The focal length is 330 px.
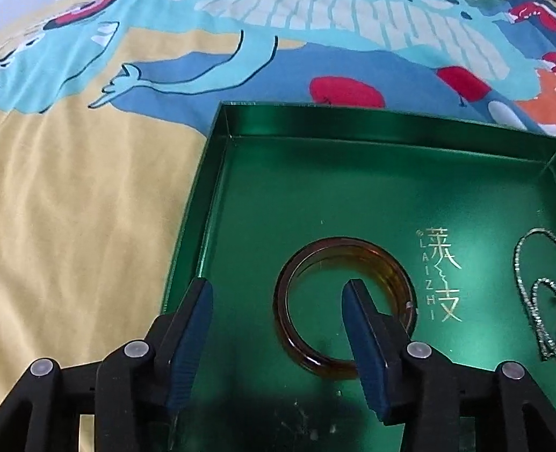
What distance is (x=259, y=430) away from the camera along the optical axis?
0.458ft

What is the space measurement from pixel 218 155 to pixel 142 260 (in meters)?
0.09

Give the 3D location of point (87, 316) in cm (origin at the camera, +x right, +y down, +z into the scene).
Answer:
(-11.3, 5.6, 16.9)

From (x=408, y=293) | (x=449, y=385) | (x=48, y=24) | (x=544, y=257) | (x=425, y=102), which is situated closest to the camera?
(x=449, y=385)

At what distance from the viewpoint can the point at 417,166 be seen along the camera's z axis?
8.92 inches

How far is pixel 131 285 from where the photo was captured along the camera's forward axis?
7.12 inches

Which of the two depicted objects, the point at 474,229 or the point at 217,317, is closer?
the point at 217,317

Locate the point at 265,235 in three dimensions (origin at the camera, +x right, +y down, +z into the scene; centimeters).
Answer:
(-0.7, 0.6, 20.0)

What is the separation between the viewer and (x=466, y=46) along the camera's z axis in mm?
335

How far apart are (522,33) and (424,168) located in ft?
1.38

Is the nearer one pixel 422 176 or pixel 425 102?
pixel 422 176

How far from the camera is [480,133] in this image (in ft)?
0.71

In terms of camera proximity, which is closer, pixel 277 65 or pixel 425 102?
pixel 425 102

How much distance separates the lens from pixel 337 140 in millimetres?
238

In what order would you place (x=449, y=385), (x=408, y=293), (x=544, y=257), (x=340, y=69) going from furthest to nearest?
(x=340, y=69) > (x=544, y=257) > (x=408, y=293) > (x=449, y=385)

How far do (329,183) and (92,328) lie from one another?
0.18 m

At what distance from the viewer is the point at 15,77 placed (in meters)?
0.35

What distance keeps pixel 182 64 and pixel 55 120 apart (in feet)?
0.49

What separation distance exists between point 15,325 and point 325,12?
0.48 m

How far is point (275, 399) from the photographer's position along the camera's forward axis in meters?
0.15

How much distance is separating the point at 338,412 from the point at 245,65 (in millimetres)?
304

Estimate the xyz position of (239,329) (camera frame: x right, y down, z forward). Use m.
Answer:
(-0.020, 0.055, 0.169)

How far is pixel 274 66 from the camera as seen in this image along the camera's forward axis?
297 millimetres
